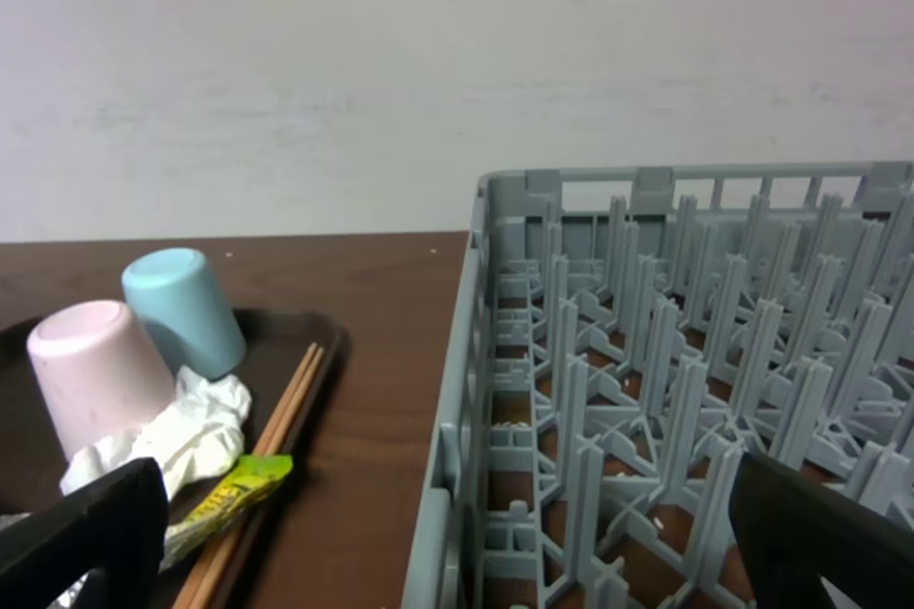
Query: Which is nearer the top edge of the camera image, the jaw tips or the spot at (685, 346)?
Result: The spot at (685, 346) is nearer the top of the camera image than the jaw tips.
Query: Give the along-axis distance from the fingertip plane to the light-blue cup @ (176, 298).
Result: About 10.4 in, forward only.
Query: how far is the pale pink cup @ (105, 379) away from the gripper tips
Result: I'd put it at 11.5 in.
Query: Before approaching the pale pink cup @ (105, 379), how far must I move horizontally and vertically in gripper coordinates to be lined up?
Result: Aligning the claw with the pale pink cup @ (105, 379) in the end effector's frame takes 7.8 in to the left and 3.8 in down.
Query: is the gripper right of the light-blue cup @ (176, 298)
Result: yes
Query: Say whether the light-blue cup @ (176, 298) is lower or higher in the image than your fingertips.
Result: The light-blue cup @ (176, 298) is higher in the image.
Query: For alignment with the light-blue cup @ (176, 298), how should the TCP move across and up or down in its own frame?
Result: Move 7.4 in to the left and 3.2 in down.
